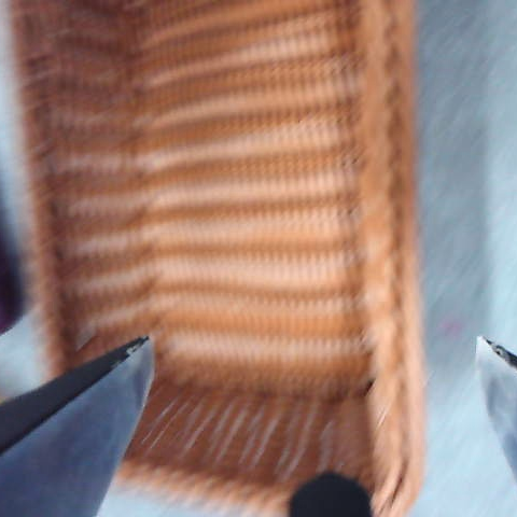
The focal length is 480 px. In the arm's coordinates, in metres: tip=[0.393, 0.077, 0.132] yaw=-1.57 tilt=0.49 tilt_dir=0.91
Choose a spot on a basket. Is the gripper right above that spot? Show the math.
Basket: pixel (231, 248)
Where the gripper would land: (403, 299)
Gap right in the picture ≈ -0.097 m
Gap up in the picture ≈ 0.019 m
Picture right, in the arm's axes = (cos(yaw), sin(yaw)) = (cos(-1.57), sin(-1.57)) = (0.001, -1.000)
Picture up, in the arm's axes = (-sin(yaw), cos(yaw)) = (1.000, 0.001)
Move = gap right · picture right + gap up · picture up = -0.097 · (0.001, -1.000) + 0.019 · (1.000, 0.001) = (0.019, 0.097) m
New position = tip + move = (0.393, 0.077) + (0.019, 0.097) = (0.412, 0.174) m
Length of the move = √(0.019² + 0.097²) = 0.099 m
Lined up (within 0.02 m)? 0.099 ≥ 0.02, so no
